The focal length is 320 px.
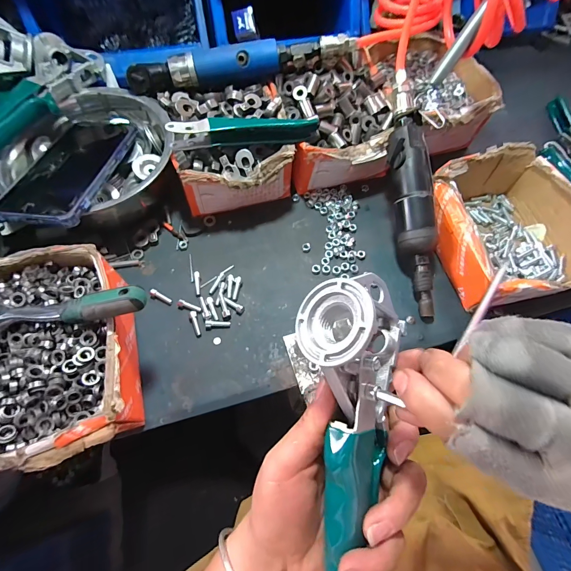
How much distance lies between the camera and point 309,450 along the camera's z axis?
0.18 metres

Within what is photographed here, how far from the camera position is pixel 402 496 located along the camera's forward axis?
180 mm

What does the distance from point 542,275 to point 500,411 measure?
32.8 cm

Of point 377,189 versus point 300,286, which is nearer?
point 300,286

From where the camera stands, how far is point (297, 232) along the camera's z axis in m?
0.40

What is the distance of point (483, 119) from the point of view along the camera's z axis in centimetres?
42.2

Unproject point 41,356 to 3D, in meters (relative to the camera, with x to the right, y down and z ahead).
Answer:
(-0.195, 0.057, 0.259)

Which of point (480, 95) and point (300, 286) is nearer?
point (300, 286)

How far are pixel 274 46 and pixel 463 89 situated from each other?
0.27 meters

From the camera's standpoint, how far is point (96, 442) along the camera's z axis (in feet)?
0.76

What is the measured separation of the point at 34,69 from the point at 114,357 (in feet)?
1.21

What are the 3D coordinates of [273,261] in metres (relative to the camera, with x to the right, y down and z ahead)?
(-0.014, -0.029, 0.384)

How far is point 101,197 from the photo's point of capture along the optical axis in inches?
14.18

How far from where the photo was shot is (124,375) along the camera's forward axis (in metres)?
0.27

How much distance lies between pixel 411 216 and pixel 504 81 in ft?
1.60

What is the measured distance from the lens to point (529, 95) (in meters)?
0.62

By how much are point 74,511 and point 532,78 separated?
1.19 meters

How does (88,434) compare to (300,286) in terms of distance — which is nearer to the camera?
(88,434)

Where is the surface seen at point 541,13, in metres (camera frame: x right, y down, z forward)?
(0.443, -0.471, 0.561)

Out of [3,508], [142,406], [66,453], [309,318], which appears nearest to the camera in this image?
[309,318]

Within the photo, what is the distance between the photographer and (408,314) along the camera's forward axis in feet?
1.18

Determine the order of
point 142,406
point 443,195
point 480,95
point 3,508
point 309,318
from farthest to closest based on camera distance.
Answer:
point 3,508 > point 480,95 > point 443,195 > point 142,406 > point 309,318

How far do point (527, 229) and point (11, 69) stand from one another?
638 millimetres
